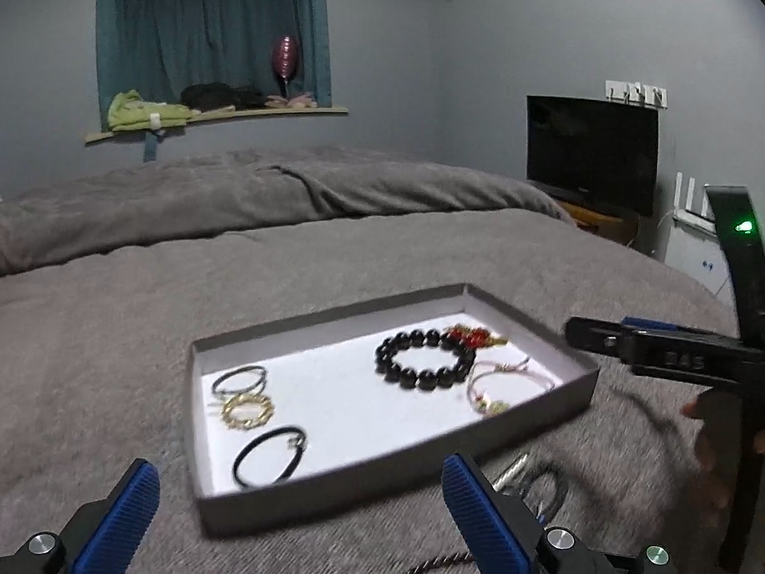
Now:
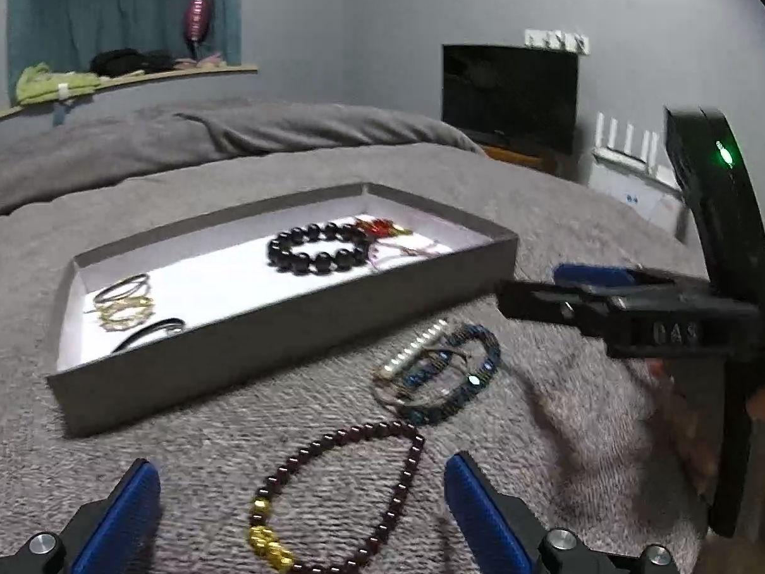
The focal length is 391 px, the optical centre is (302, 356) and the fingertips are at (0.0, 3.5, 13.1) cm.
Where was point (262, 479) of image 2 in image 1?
out of view
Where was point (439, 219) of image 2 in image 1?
[531, 334]
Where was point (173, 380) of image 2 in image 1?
[305, 506]
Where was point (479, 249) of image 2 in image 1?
[566, 390]
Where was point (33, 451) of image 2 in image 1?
[177, 548]
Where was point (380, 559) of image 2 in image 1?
out of view
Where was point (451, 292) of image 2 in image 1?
[536, 426]
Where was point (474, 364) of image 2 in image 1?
[544, 499]
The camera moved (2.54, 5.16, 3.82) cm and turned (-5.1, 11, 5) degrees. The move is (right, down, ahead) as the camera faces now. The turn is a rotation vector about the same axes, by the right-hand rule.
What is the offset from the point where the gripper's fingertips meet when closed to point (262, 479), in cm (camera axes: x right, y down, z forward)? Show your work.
In image 1: out of view, so can't triangulate
Estimated depth ≈ 13.2 cm
Right of the camera ≈ -1.4 cm
Down from the camera ≈ 4.3 cm
From the fingertips = (right, down, depth) − fingertips = (-1.4, 4.3, 13.2) − (0.0, 3.5, 13.1) = (-1.4, 0.8, 0.1) cm
Between the fingers? yes
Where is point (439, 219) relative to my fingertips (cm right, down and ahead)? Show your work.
In image 1: (531, 334)
Lens distortion: too large to triangulate
Estimated depth ≈ 30.2 cm
Right of the camera ≈ 11.6 cm
Down from the camera ≈ -11.6 cm
From the fingertips = (right, down, depth) − fingertips = (11.6, -11.6, 30.2) − (0.0, 3.5, 13.1) = (11.6, -15.1, 17.1) cm
Between the fingers? no
